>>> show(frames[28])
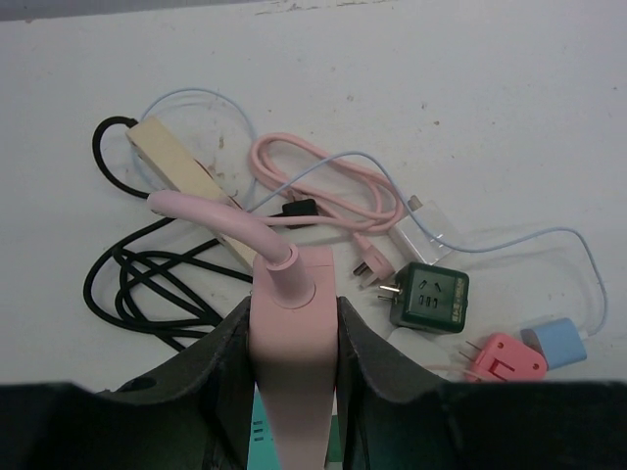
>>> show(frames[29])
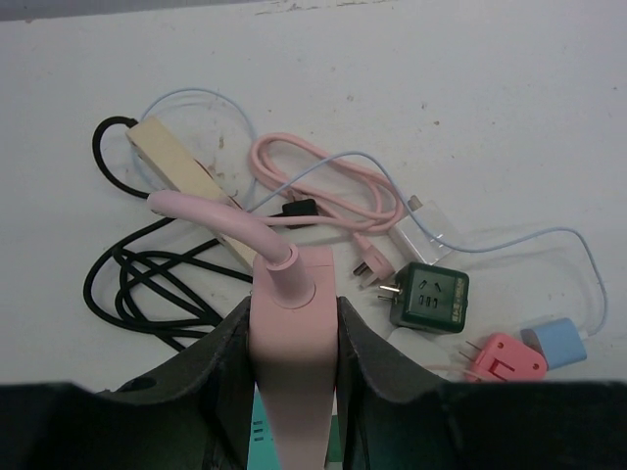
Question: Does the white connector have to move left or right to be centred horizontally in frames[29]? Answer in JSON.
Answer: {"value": "left"}

